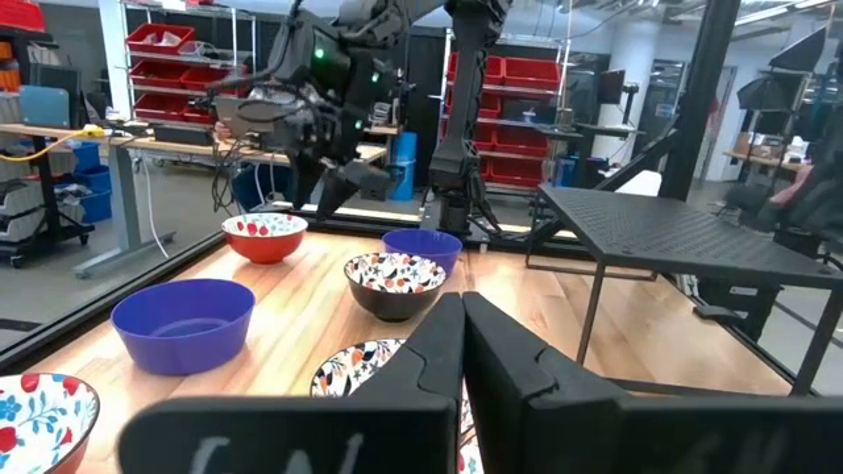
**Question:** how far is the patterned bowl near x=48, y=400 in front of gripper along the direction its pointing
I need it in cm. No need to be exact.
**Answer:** 13 centimeters

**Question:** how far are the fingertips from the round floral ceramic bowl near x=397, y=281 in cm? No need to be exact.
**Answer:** 44 centimeters

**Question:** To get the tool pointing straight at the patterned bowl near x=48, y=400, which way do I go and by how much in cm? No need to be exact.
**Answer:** Left: 26 centimeters; down: 14 centimeters

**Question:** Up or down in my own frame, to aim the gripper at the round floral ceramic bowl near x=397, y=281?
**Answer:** Down

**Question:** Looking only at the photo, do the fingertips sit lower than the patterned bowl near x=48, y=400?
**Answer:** No

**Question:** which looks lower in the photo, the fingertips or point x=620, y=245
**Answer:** The fingertips

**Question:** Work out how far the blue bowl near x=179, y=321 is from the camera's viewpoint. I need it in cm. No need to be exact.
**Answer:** 44 centimeters

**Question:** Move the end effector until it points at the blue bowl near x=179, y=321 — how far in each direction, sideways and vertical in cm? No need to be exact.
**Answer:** Left: 27 centimeters; down: 17 centimeters

